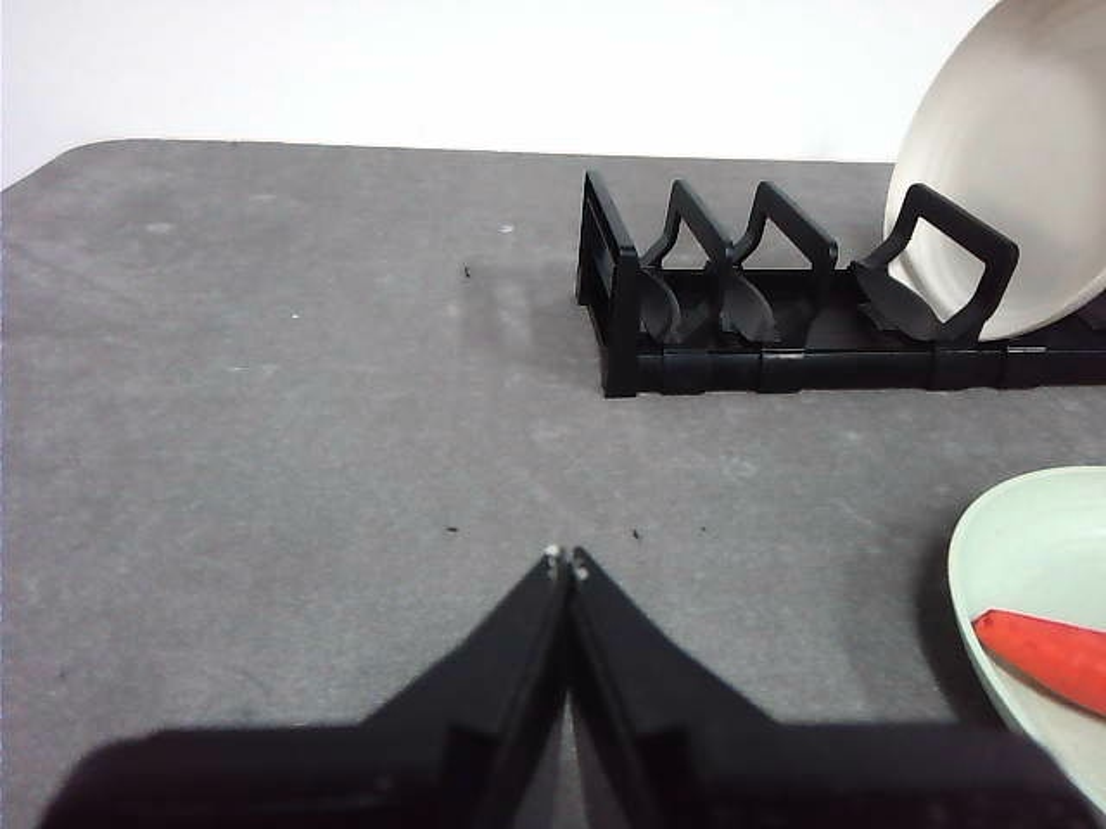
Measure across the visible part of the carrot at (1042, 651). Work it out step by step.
Real size ≈ 2.2 cm
Endpoints: (1035, 685), (1049, 619)
Size in the image = √((1049 − 1035)² + (685 − 619)²) = 67 px
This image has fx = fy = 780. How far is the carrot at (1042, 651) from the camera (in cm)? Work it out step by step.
Depth = focal length × real size ÷ size in the image = 780 × 2.2 ÷ 67 = 25.6 cm
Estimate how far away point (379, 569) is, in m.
0.293
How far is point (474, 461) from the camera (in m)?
0.349
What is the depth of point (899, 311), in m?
0.454
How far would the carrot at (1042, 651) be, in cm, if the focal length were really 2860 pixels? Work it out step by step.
Depth = focal length × real size ÷ size in the image = 2860 × 2.2 ÷ 67 = 93.9 cm
